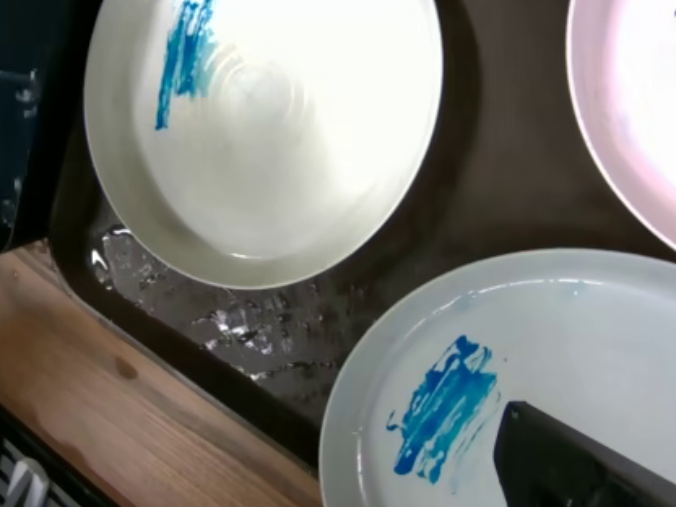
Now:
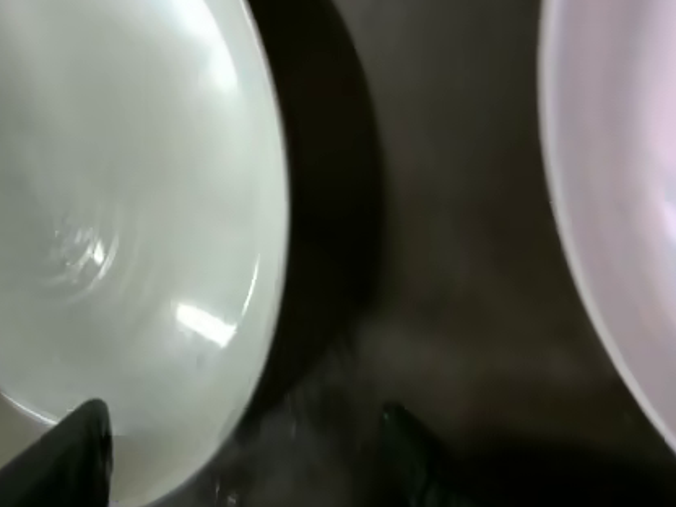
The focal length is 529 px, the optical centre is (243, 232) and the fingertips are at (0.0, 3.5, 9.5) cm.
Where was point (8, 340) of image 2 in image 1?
[212, 199]
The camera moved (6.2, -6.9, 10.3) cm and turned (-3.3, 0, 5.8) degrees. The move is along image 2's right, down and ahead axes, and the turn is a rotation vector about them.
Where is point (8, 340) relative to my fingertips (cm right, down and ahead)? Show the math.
Match in image 1: (212, 199)
Lens distortion: small
Without the rotation = (212, 199) rotated by (3.3, 0, -5.8) degrees = (207, 172)
Parallax in x = 207 - 8 = 199 px
Pixels from centre = 207 - 243 = -36 px
Depth = (focal length × move right - pixels from centre × move ahead) / parallax = (529 × 6.2 - (-36) × 10.3) / 199 = (3279.8 - (-370.8)) / 199 = 3650.6 / 199 = 18.3 cm
Right of the camera = (x - centre x) × depth / focal length = (8 - 243) × 18.3 / 529 = -8.1 cm
Down from the camera = (y - centre y) × depth / focal length = (340 - 232) × 18.3 / 529 = 3.7 cm
From the fingertips = (right, down, depth) - fingertips = (-8.1, 3.7, 18.3) - (0.0, 3.5, 9.5) = (-8.1, 0.2, 8.8) cm
Between the fingers? no
